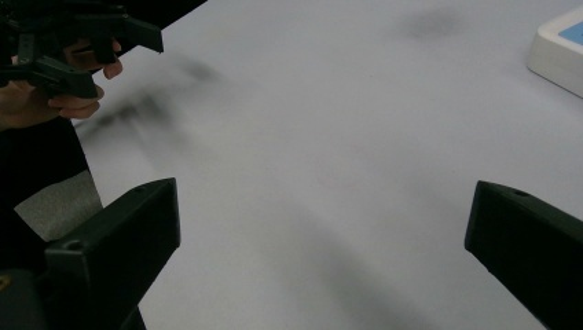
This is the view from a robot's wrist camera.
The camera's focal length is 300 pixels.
### Calculate the distance from the surface at (250, 180) to the power strip at pixel (560, 51). Report lengths in mm.
225

### Camera distance of the power strip at pixel (560, 51) in mm?
188

### distance camera the surface at (428, 242)
Report lengths in mm.
167

### What's the distance between the surface at (428, 242) and the surface at (113, 310) in mm?
155

### Compare the depth of the surface at (117, 65) and the surface at (113, 310). Which is farther?
surface at (117, 65)

### Between the surface at (547, 286) and the surface at (234, 118), which is nearer the lens?
surface at (547, 286)

### In terms of depth, which comes first from the camera: the surface at (212, 66) or the surface at (250, 180)?
surface at (250, 180)

### I'm wondering how far the surface at (234, 118) is from the surface at (212, 66). Report lengths in mm.
121

